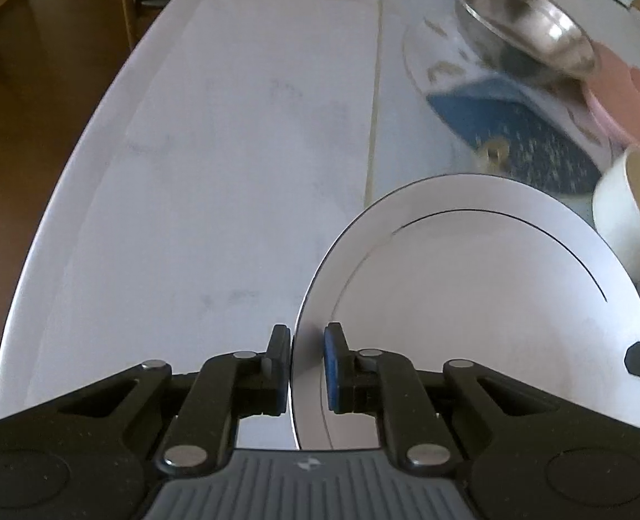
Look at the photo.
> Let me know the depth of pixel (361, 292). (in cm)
18 centimetres.
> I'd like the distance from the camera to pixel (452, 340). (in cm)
19 centimetres.
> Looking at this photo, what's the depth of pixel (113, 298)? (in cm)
20 centimetres.
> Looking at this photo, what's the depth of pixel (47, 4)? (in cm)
131 centimetres.
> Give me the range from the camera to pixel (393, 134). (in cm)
29 centimetres.
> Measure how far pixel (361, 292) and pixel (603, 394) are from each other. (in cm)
15 centimetres.
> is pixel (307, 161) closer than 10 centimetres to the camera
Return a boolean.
False
